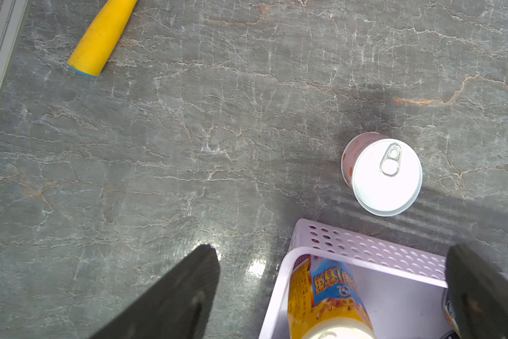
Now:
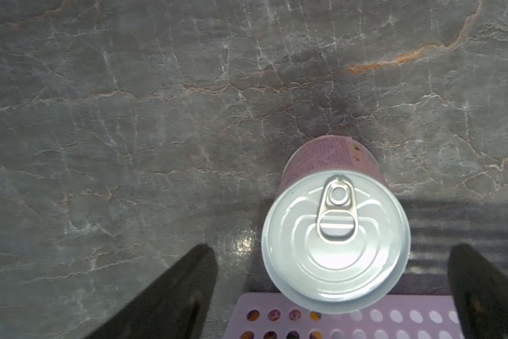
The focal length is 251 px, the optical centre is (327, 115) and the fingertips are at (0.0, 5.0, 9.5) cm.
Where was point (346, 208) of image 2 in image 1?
[396, 160]
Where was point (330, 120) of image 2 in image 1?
[378, 124]
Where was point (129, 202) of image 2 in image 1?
[250, 141]
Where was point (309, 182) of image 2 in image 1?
[381, 143]
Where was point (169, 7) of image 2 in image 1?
[313, 41]
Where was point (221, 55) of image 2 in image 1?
[331, 73]
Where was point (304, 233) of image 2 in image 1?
[373, 168]
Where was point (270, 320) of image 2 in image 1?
[323, 231]
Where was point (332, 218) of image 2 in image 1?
[388, 164]
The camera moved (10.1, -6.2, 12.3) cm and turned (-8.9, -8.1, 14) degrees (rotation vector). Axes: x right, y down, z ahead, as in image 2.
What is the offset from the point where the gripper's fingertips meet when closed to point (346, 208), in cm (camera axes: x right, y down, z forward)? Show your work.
In image 1: (396, 160)
Lens distortion: small
With the camera's turn undone = (396, 160) rotated by (8.9, 8.1, -14) degrees = (439, 99)
Shift in y = 99 - 208 = -109 px
Pixels from centre = 99 - 115 = -16 px
Depth = (focal length × move down - pixels from centre × move ahead) / shift = (251 × (-6.2) - (-16) × 12.3) / (-109) = (-1556.2 - (-196.8)) / (-109) = -1359.4 / (-109) = 12.5 cm
Right of the camera ≈ 0.9 cm
Down from the camera ≈ 4.3 cm
Offset = (right, down, depth) - fingertips = (0.9, 4.3, 12.5) - (0.0, 5.0, 9.5) = (0.9, -0.7, 3.0) cm
Between the fingers? no
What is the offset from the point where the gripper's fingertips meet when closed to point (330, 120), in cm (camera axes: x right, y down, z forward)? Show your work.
In image 1: (378, 124)
Lens distortion: small
With the camera's turn undone = (378, 124) rotated by (8.9, 8.1, -14) degrees = (413, 67)
Shift in x = 413 - 330 = 83 px
Pixels from centre = 413 - 327 = 86 px
Depth = (focal length × move right - pixels from centre × move ahead) / shift = (251 × 10.1 - 86 × 12.3) / 83 = (2535.1 - 1057.8) / 83 = 1477.3 / 83 = 17.8 cm
Right of the camera = (x - centre x) × depth / focal length = (330 - 327) × 17.8 / 251 = 0.2 cm
Down from the camera = (y - centre y) × depth / focal length = (120 - 115) × 17.8 / 251 = 0.4 cm
Offset = (right, down, depth) - fingertips = (0.2, 0.4, 17.8) - (0.0, 5.0, 9.5) = (0.2, -4.6, 8.3) cm
Between the fingers? no
